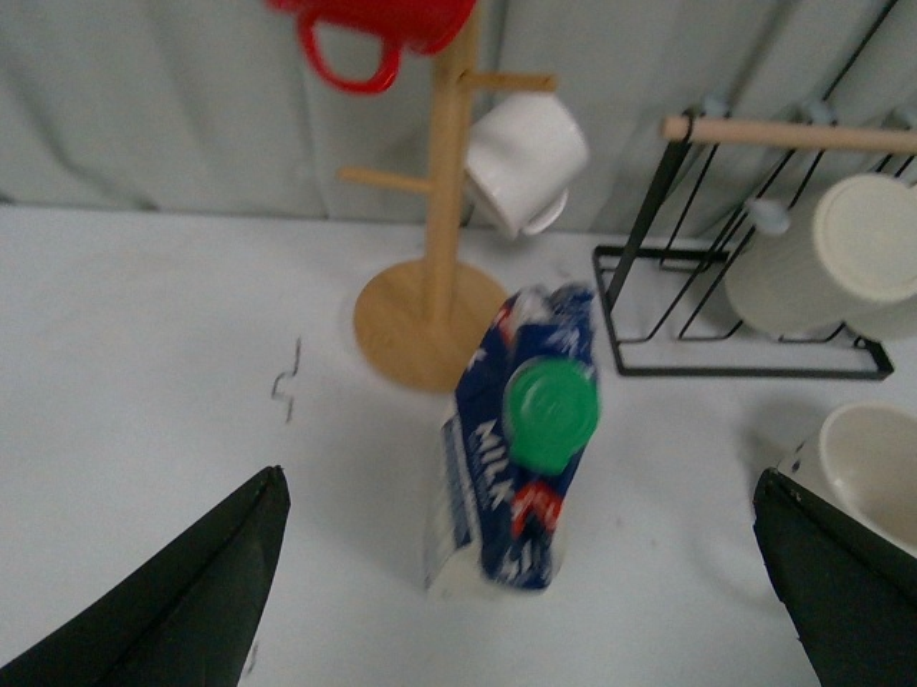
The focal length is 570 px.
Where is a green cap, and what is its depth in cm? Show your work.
Pixel: (552, 400)
Opposite edges: (551, 359), (551, 474)
Size in the image = 474 − 359 = 115 px
Physical size ≈ 3.7 cm
Distance = focal length × physical size / size in the image = 570 × 3.7 / 115 = 18.3 cm
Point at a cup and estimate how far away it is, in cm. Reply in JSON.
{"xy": [526, 146], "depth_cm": 33.2}
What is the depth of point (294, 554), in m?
0.346
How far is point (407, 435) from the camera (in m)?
0.397
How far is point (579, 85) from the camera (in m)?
0.376
